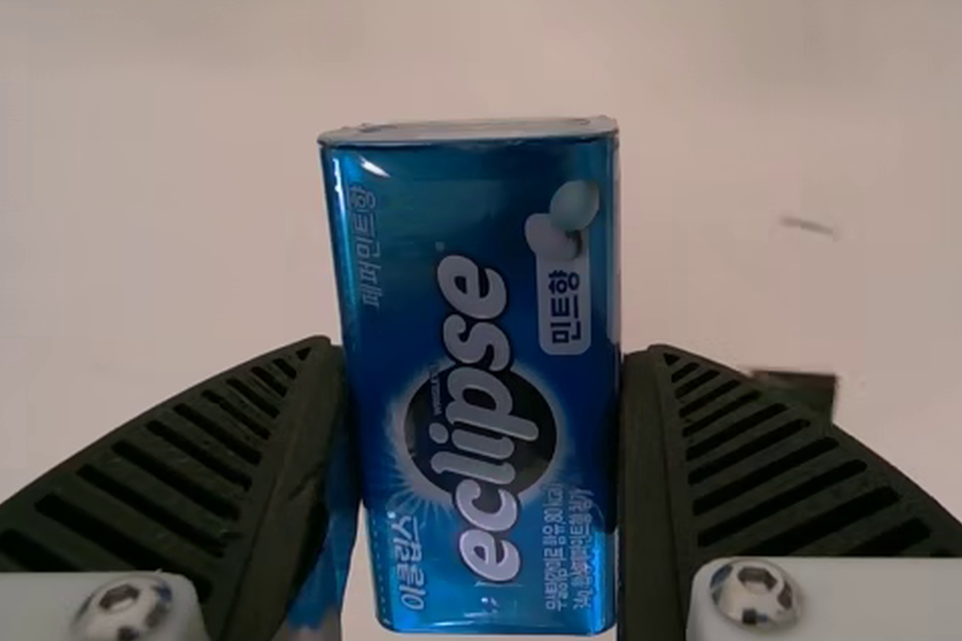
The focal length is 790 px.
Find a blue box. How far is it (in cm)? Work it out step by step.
Location: (472, 226)
Edge pixels: (350, 383), (618, 375)
Size in the image = √((618 − 350)² + (383 − 375)²) = 268 px
True size ≈ 3.7 cm
Depth = focal length × true size ÷ size in the image = 790 × 3.7 ÷ 268 = 10.9 cm
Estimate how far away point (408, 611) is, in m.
0.120
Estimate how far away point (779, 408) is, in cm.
10.4
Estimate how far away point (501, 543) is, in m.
0.116
